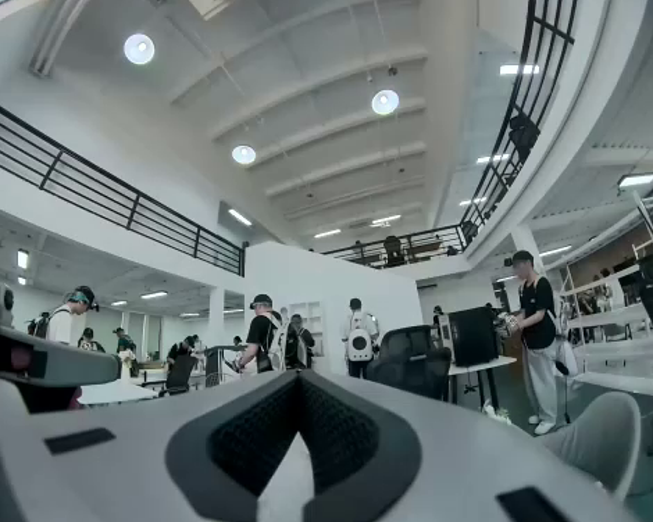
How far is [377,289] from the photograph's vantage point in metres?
4.133

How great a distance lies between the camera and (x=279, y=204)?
23.072 feet

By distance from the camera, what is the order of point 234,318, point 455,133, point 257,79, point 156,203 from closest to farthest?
point 156,203 < point 257,79 < point 455,133 < point 234,318

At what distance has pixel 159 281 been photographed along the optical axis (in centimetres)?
377.5

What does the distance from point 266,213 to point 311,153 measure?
7.859 ft

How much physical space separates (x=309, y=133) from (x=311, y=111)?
0.593m

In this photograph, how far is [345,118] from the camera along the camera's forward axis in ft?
15.666

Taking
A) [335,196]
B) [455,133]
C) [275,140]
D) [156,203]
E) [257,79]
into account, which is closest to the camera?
[156,203]

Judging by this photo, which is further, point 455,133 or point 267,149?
point 267,149

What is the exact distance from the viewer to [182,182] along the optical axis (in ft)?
12.358

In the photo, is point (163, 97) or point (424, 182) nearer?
point (163, 97)

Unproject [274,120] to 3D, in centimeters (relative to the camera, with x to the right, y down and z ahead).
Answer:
(-120.2, -350.8, 450.2)

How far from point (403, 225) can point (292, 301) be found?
5.488 meters

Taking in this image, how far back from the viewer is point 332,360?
3.838 meters

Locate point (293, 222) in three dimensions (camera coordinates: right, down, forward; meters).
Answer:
(-1.244, -1.485, 7.900)

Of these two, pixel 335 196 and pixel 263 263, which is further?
pixel 335 196

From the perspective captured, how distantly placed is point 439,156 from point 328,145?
3.078m

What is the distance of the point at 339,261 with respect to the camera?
4.473 m

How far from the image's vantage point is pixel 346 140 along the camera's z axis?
5.372 m

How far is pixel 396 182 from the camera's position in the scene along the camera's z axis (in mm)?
6717

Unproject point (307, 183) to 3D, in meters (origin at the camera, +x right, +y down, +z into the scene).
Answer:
(-0.557, -2.432, 6.337)

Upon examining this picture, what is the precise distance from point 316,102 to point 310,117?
420mm

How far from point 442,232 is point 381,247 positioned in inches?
72.09
